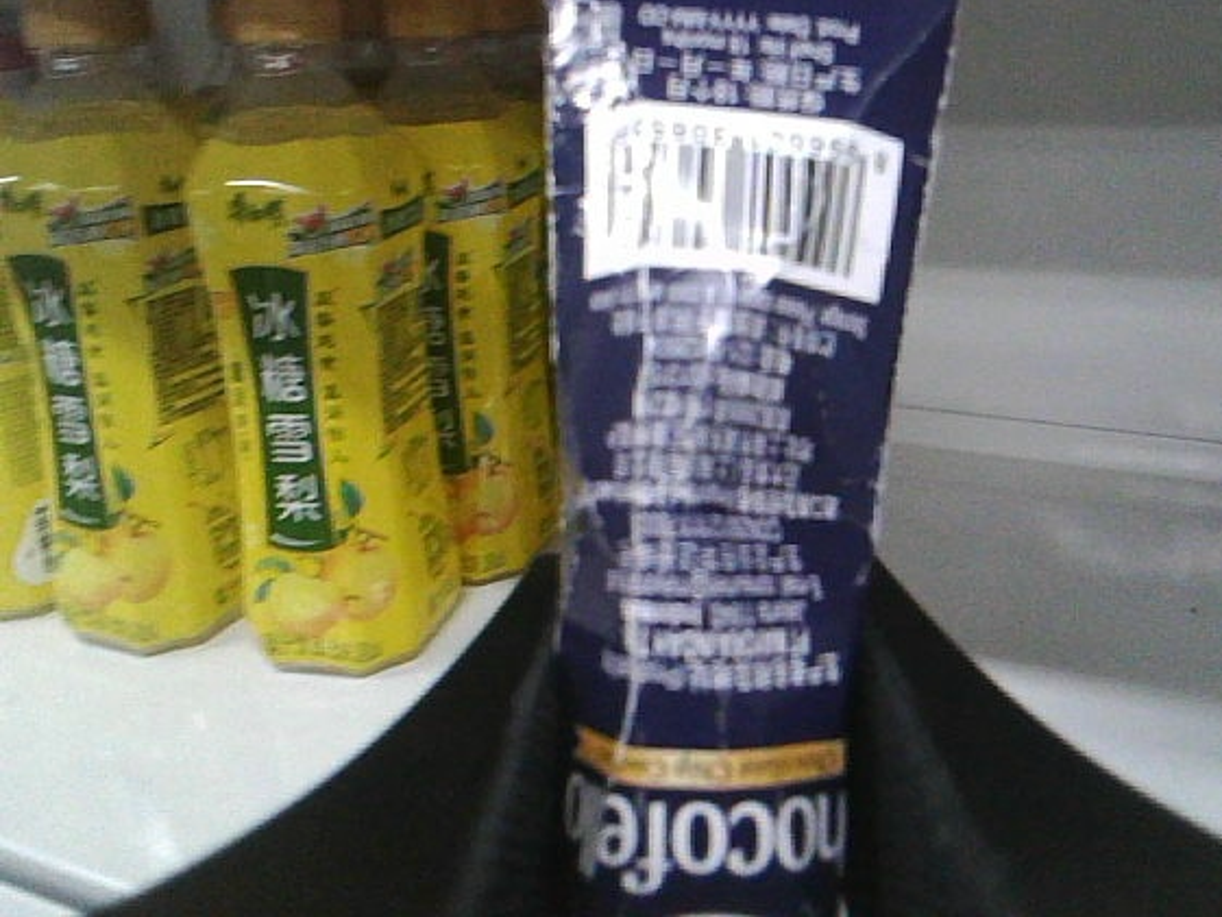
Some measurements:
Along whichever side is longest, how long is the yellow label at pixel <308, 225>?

Roughly 6.7 inches.

